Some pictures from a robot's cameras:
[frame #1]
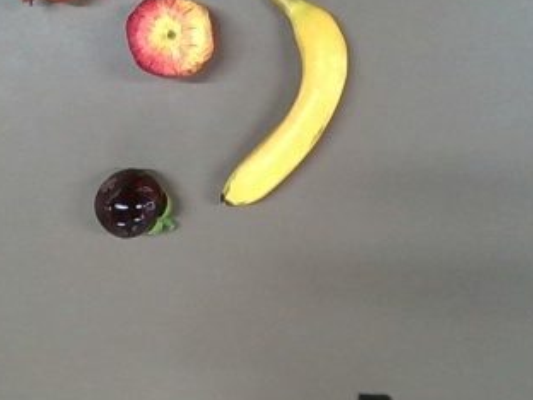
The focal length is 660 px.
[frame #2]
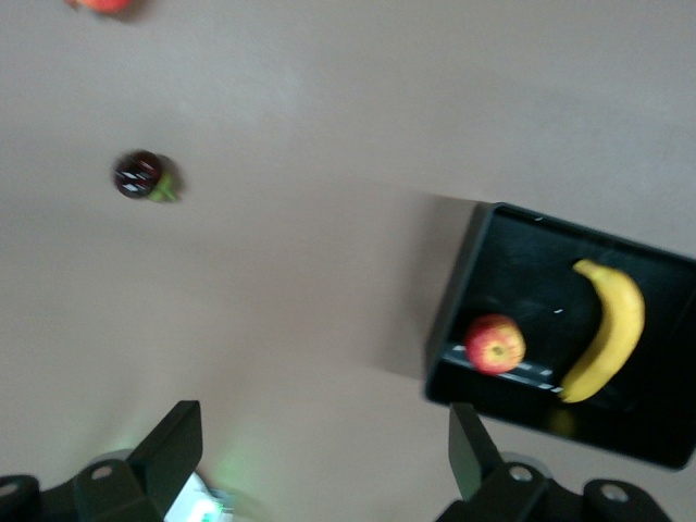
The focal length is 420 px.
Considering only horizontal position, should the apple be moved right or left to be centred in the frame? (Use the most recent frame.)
Left.
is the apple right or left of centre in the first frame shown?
Left.
